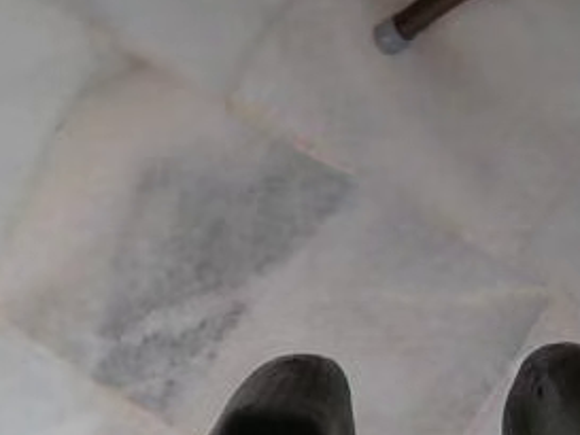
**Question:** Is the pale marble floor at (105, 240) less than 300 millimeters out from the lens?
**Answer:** no

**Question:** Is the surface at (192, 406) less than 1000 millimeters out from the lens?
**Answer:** yes

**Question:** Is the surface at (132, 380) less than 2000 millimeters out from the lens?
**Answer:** yes

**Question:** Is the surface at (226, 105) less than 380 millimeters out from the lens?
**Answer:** no

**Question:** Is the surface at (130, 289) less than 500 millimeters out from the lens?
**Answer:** no

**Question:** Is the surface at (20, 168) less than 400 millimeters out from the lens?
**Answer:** no

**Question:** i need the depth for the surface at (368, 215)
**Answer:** about 711 millimeters

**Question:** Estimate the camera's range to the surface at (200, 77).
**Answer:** about 782 millimeters

